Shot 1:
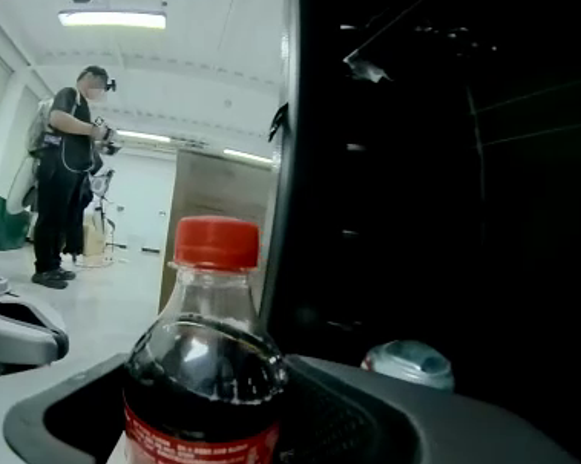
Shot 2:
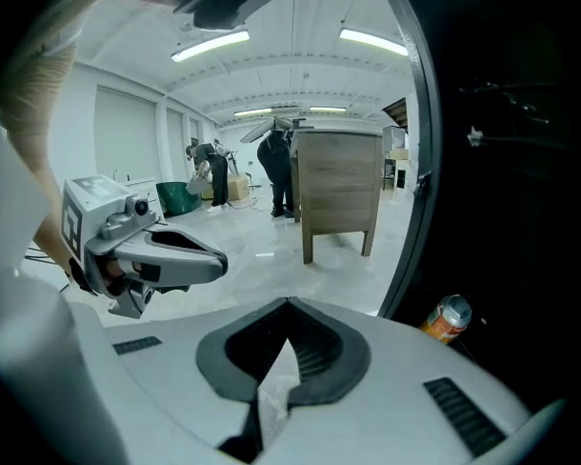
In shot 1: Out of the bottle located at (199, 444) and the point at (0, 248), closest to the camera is the bottle located at (199, 444).
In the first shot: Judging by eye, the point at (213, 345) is 7.8 centimeters from the camera.
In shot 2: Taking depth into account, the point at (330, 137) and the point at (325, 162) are 13.4 centimeters apart.
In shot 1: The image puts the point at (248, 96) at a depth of 356.5 centimeters.
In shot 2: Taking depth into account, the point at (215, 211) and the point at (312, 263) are 250.9 centimeters apart.
